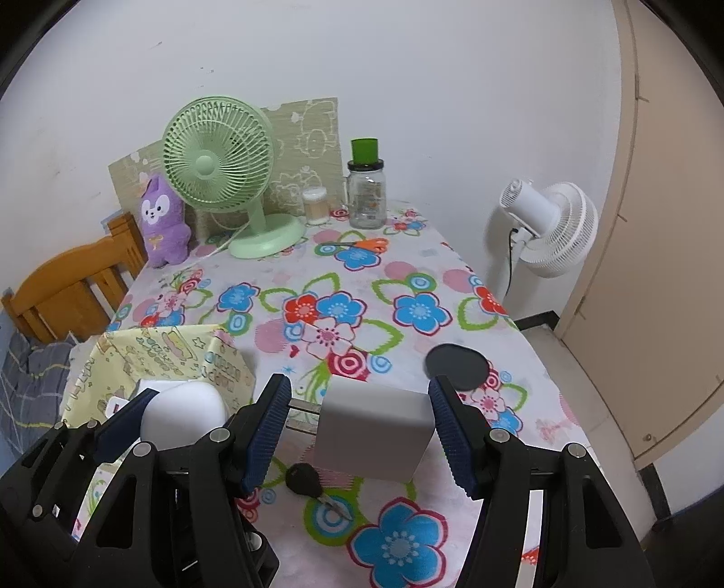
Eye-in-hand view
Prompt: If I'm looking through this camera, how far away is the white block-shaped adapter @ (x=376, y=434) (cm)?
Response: 10.1 centimetres

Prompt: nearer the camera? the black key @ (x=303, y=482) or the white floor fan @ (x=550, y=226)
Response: the black key

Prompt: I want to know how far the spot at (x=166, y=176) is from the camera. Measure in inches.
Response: 14.6 inches

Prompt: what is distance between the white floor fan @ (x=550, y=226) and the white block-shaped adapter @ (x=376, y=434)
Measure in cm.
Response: 73.7 centimetres

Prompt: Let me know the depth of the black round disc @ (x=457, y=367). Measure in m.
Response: 0.290 metres

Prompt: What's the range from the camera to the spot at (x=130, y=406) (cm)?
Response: 10.2 centimetres

